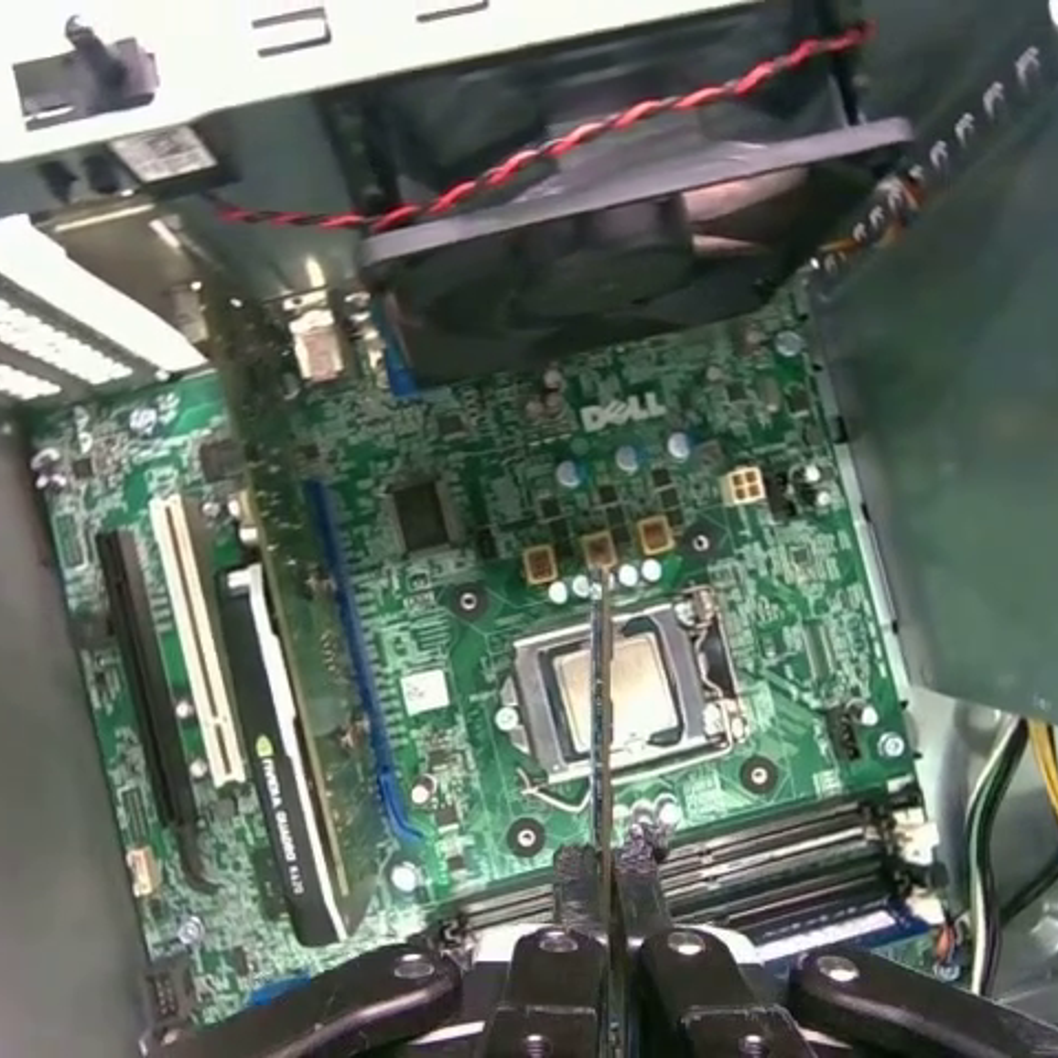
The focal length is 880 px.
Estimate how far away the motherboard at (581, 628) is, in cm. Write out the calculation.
Real size ≈ 24.6 cm
Endpoints: (84, 671), (873, 603)
Apparent size = √((873 - 84)² + (671 - 603)²) = 792 px
Depth = focal length · real size / apparent size = 880 · 24.6 / 792 = 27.3 cm
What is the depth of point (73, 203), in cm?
15.7
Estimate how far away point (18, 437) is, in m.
0.267
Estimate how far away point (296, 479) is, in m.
0.242
